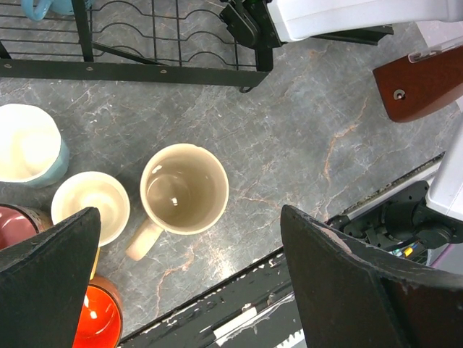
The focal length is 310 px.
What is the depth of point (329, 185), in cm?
51.6
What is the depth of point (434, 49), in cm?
48.2
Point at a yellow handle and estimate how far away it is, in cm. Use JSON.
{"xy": [148, 232], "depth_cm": 31.7}
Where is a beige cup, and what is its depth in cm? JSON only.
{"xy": [184, 180], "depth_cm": 44.6}
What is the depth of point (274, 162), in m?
0.499
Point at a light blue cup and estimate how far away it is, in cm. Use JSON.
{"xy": [16, 145], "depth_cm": 39.3}
